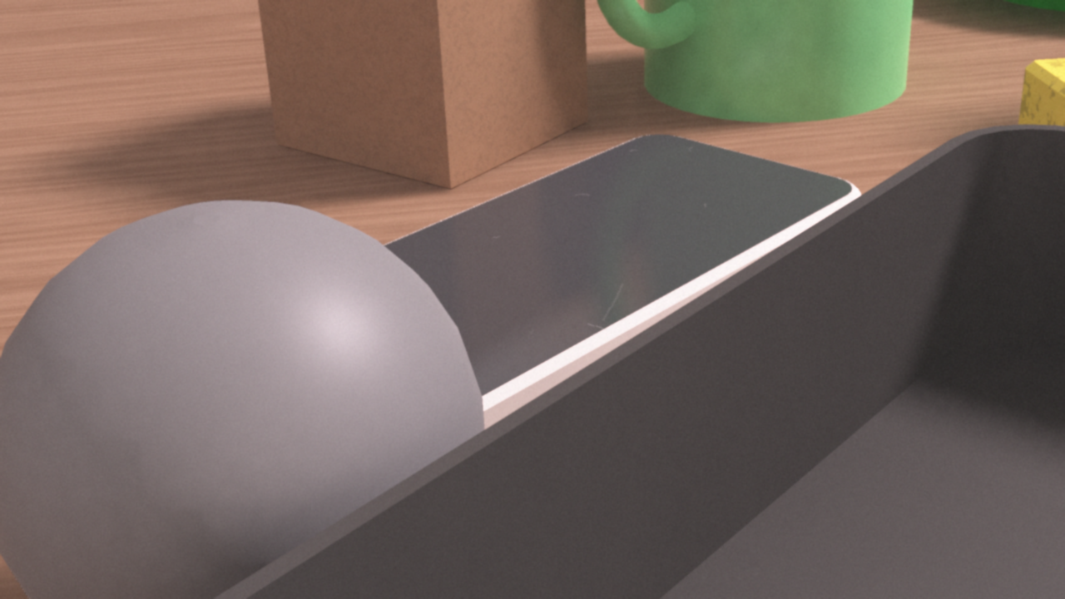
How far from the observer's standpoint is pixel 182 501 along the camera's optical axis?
0.154 meters

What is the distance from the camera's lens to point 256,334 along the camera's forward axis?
0.522 ft

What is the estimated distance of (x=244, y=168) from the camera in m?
0.380

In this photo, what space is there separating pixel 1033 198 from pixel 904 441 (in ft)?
0.177

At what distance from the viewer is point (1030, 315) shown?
263mm

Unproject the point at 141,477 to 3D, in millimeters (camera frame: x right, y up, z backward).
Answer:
(-44, -20, -154)

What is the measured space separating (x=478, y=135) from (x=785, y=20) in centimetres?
9.4

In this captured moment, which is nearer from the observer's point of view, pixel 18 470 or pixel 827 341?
pixel 18 470

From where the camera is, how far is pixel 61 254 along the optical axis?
332 mm

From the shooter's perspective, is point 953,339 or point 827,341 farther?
point 953,339

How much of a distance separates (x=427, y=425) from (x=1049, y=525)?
106mm

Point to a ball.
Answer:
(216,399)

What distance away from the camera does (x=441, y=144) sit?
0.354m

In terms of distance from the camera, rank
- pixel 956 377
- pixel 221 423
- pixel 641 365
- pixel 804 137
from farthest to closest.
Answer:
pixel 804 137 → pixel 956 377 → pixel 641 365 → pixel 221 423

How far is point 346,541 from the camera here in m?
0.145

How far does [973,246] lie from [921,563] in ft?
0.243

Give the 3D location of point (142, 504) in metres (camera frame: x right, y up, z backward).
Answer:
(-0.044, -0.023, -0.154)

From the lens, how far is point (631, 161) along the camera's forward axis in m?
0.349
